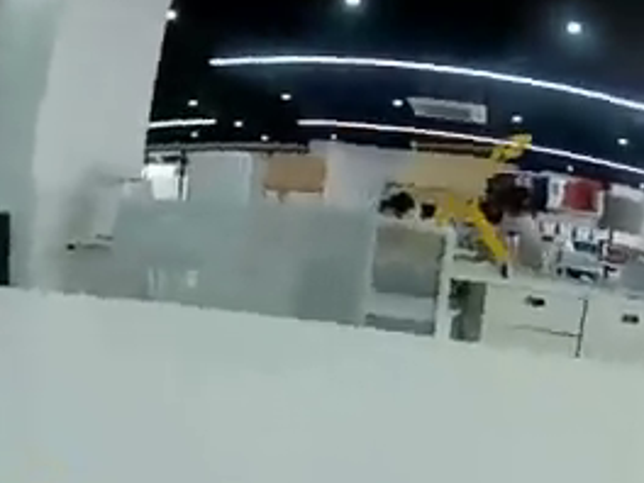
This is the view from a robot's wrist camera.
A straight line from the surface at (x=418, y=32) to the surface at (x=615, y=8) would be 1.81 metres long.
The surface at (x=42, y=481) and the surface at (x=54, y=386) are 0.16 metres apart.
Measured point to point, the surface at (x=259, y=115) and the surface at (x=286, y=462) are 5.55 metres apart.
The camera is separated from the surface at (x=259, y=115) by 5.57 metres.
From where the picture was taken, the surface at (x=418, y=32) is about 4.46 metres away.
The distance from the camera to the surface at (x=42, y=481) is 0.23 metres.
